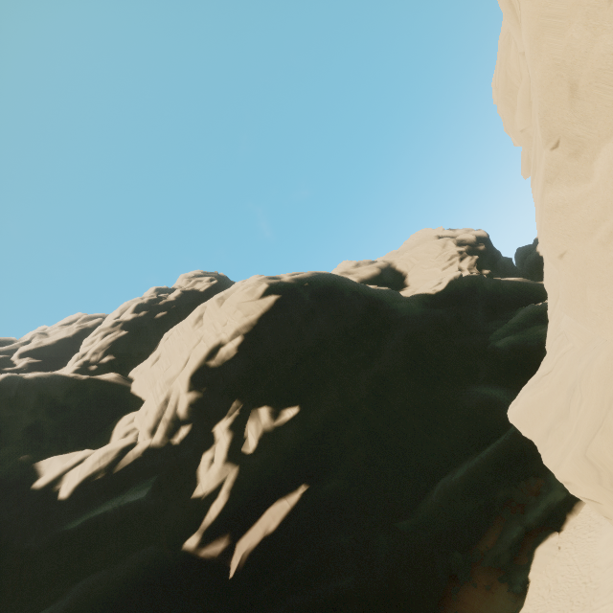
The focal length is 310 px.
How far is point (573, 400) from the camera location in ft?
32.3

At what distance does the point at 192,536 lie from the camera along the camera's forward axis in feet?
73.4

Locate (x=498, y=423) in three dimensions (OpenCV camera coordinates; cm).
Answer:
(1743, 1065, 2781)

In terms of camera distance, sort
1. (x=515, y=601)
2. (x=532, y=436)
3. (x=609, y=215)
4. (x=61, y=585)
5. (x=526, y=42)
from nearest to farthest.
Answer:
(x=609, y=215), (x=526, y=42), (x=532, y=436), (x=515, y=601), (x=61, y=585)

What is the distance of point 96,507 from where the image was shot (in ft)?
84.8

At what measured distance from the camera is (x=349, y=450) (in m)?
27.3

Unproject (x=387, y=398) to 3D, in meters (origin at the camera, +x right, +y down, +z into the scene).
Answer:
(8.40, 9.59, 31.81)

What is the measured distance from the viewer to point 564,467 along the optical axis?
30.5 feet

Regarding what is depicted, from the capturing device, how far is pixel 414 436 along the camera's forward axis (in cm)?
2847

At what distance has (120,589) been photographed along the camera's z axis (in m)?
19.1

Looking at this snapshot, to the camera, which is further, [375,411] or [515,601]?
[375,411]

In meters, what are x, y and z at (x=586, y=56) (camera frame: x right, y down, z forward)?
(6.83, -6.08, 7.47)

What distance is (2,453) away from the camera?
3256cm

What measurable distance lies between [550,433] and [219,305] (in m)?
34.8

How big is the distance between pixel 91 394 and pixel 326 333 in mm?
31375

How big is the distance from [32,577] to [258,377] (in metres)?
21.3

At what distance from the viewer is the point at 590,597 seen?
49.7 feet

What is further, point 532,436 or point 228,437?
point 228,437

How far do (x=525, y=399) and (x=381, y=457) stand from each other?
1653cm

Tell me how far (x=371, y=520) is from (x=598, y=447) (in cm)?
2309

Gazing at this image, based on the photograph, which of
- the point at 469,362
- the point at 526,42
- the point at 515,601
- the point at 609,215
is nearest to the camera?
the point at 609,215

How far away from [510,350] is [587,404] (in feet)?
101

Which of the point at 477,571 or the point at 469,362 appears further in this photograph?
the point at 469,362
